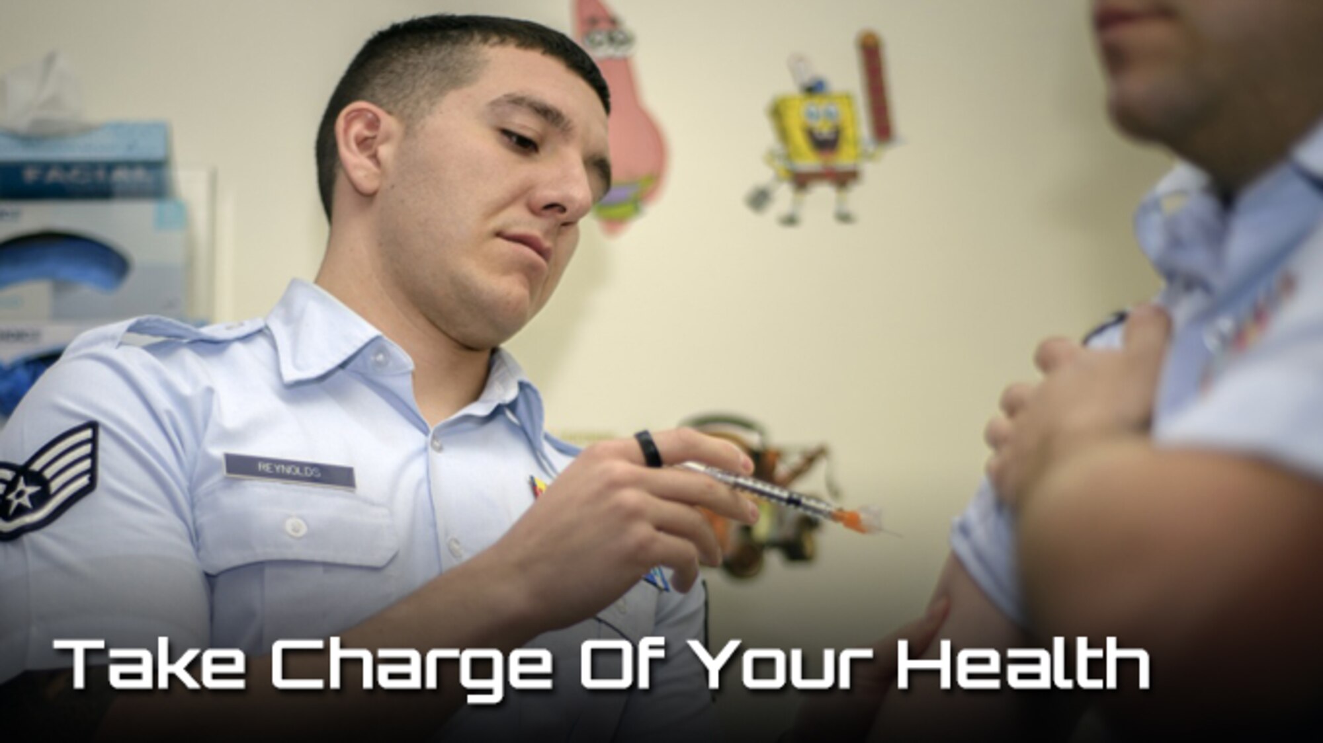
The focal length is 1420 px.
direct distance the point at (96,305)–the syringe located at (795,501) (centimeters) = 67.0
distance from camera to the uniform shirt pocket located at (292,562) (centimeters) = 85.6
the point at (1310,11) vs the epaulet located at (160,333) farther = epaulet located at (160,333)
farther target (the syringe, the point at (96,305)) = point at (96,305)
dist the epaulet located at (160,333) to the uniform shirt pocket located at (292,562) (centimeters) = 18.3
the point at (1261,121) to the point at (301,483) dist (centimeters) = 59.3
measured depth of the point at (301,483) (centimeters) = 87.6
the point at (1261,121) camera range (centimeters) = 50.5
